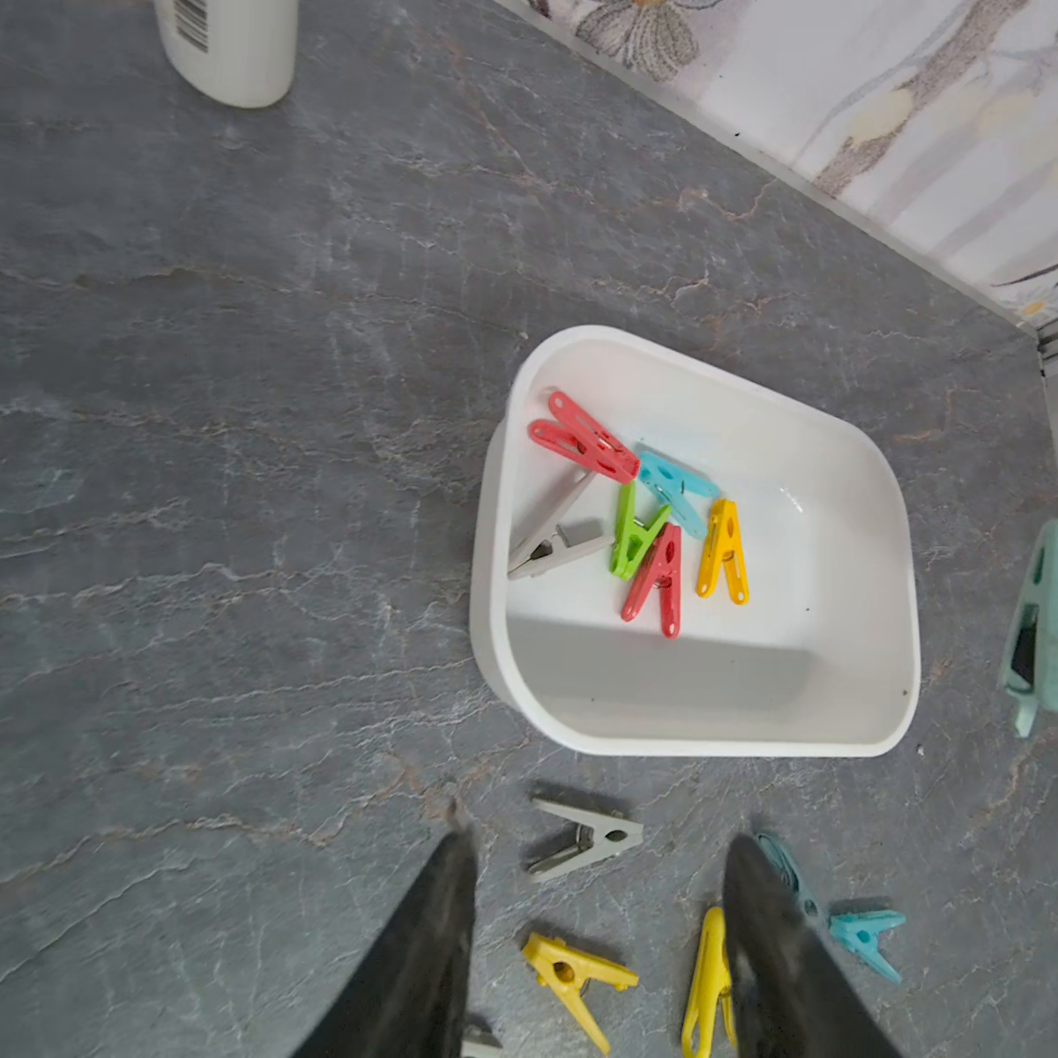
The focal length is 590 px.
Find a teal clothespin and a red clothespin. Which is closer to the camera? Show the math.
Teal clothespin: pixel (1053, 626), depth ≈ 18.6 cm
Red clothespin: pixel (577, 435), depth ≈ 27.8 cm
Depths: 18.6 < 27.8
Closer to the camera: teal clothespin
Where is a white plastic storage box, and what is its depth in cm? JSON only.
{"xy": [788, 674], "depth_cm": 34.9}
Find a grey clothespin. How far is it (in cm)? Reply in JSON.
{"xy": [607, 835], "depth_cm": 26.9}
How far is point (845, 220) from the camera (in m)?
0.493
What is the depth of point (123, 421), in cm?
21.3
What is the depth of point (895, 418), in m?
0.473
